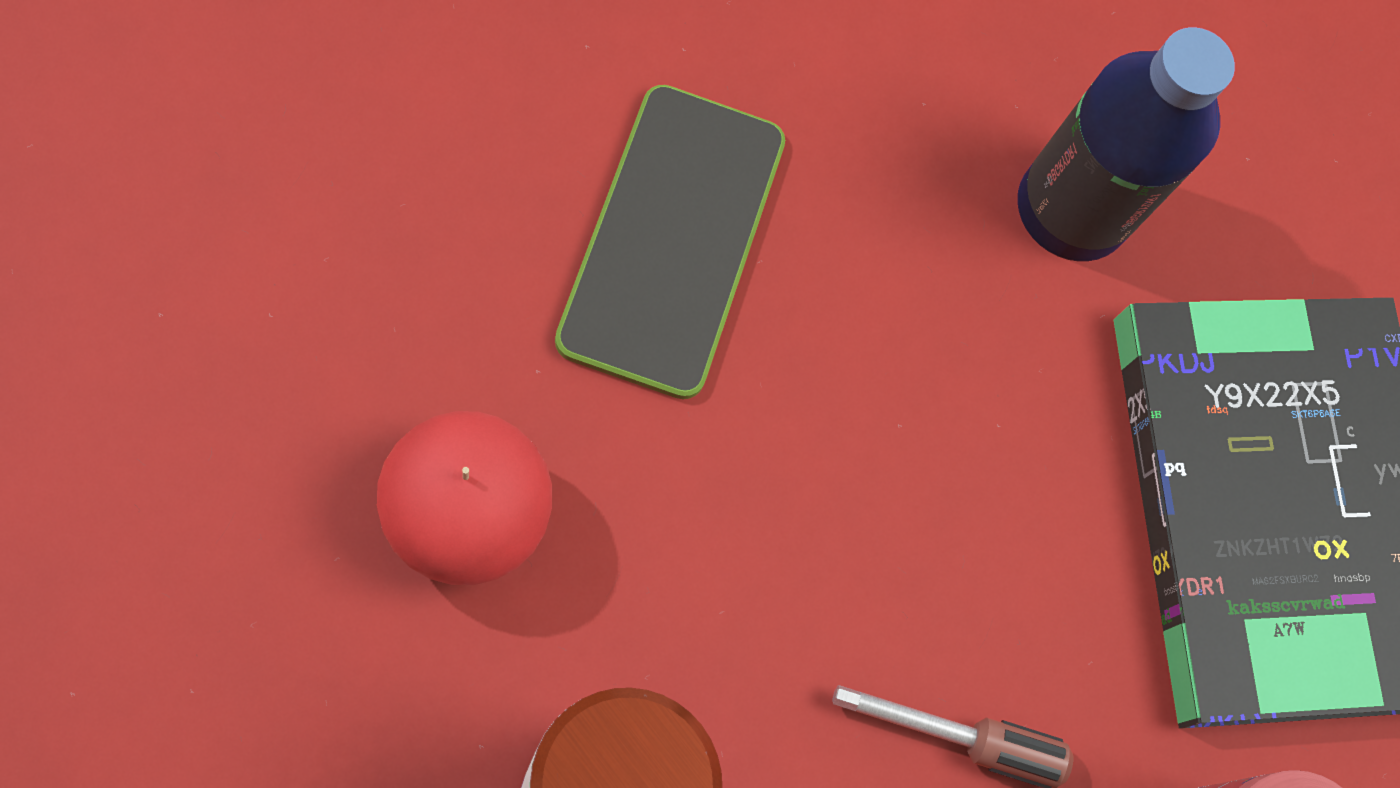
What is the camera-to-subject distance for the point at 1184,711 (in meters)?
0.715

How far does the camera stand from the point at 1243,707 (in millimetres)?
706

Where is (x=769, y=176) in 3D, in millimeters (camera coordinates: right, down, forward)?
(32, -100, 767)

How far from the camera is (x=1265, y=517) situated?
73.4cm

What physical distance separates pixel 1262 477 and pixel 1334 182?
17.3 centimetres

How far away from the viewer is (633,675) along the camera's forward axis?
2.282 feet

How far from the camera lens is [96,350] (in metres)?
0.706

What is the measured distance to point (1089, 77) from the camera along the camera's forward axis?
81.7 centimetres

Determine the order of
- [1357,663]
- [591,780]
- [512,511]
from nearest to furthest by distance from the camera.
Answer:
[591,780] → [512,511] → [1357,663]

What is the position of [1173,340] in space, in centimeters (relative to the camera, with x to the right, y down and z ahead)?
(21.5, -2.4, 75.5)

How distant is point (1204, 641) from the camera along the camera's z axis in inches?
28.05

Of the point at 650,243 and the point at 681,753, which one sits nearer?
the point at 681,753

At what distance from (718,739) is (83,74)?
1.337ft

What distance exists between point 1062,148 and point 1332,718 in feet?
0.912

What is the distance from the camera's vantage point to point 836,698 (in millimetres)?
690

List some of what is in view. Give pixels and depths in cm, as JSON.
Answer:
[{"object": "screwdriver", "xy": [981, 740], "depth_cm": 68.9}, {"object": "book", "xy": [1271, 502], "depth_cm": 73.7}]

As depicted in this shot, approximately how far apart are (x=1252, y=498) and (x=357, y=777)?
404 millimetres

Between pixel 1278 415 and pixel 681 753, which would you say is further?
pixel 1278 415
